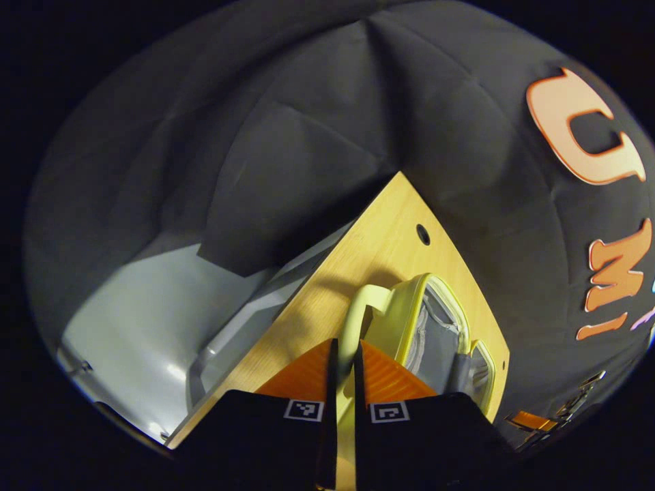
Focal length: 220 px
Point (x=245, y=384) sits 13.0 cm from the camera.
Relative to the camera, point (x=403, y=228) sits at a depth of 39.2 cm.
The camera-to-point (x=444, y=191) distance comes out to 45.9 cm.
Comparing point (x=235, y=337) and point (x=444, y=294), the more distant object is point (x=235, y=337).
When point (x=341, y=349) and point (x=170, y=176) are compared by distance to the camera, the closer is point (x=341, y=349).
